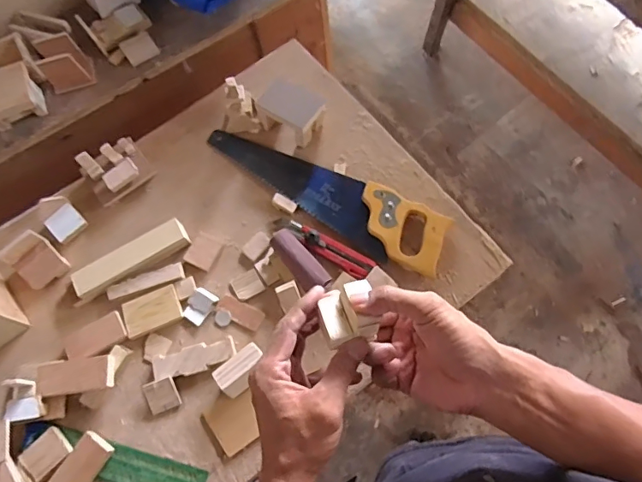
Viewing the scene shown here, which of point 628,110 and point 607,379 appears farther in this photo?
point 628,110

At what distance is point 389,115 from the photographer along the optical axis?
1.698 m

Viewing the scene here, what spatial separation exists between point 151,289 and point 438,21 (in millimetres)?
1348

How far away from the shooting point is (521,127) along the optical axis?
1602 millimetres

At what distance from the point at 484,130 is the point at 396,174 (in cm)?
101.5

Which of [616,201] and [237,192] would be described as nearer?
[237,192]

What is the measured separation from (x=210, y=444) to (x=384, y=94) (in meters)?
1.394

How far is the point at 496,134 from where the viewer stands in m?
1.613

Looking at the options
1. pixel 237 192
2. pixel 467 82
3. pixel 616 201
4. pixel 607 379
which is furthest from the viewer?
pixel 467 82

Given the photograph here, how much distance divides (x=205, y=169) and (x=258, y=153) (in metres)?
0.088

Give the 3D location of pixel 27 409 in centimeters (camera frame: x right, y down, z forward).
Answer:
(-37.0, 21.3, 61.5)

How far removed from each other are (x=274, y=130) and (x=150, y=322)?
0.349m

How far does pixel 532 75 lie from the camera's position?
1.444 m

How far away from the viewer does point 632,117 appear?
159.1 centimetres

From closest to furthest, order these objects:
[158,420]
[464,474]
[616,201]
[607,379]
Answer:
[464,474], [158,420], [607,379], [616,201]

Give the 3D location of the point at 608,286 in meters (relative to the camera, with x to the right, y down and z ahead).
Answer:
(0.839, 0.133, 1.396)

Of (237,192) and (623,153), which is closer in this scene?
(237,192)

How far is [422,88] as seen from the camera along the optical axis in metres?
1.709

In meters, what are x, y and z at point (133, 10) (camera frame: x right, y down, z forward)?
(-0.323, -0.395, 0.845)

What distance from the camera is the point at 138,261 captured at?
699 millimetres

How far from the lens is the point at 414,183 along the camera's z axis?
0.731 meters

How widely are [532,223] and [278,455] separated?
4.466ft

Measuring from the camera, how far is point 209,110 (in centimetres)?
80.7
